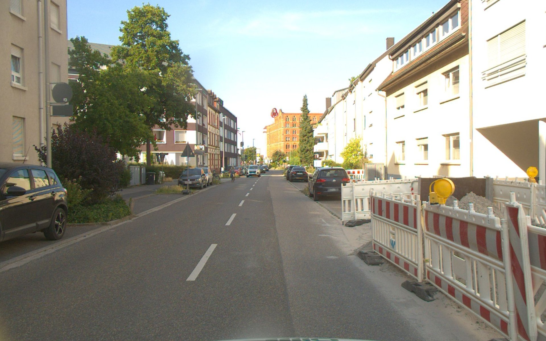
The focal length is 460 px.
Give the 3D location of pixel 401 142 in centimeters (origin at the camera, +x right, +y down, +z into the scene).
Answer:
(763, -150, 2827)

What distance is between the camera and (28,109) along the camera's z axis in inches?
761

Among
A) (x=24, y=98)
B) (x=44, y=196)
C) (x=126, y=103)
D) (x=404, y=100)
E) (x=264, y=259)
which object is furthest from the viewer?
(x=126, y=103)

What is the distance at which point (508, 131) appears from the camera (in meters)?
17.9

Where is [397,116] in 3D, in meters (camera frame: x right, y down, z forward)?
(7.45, -2.99, 28.39)

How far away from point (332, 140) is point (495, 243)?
210 ft

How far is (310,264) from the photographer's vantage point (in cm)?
730

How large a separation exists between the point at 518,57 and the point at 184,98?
121 ft

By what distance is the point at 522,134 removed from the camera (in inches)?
709

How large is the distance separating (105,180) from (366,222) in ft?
26.8

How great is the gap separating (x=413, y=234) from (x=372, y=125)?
118 ft

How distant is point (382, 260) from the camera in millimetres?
7387

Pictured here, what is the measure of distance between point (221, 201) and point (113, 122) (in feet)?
56.1

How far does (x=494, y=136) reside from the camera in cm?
1776

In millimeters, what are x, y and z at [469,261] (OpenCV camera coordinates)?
(1960, 912, 4695)

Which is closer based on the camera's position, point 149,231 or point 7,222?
point 7,222

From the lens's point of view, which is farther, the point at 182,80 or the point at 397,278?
the point at 182,80

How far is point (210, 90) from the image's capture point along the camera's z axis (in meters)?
78.1

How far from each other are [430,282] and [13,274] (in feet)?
19.9

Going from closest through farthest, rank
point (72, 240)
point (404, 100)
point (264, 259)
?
point (264, 259) < point (72, 240) < point (404, 100)

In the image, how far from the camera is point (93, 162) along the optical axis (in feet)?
46.3

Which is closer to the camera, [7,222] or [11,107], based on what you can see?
[7,222]

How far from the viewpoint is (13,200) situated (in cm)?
804
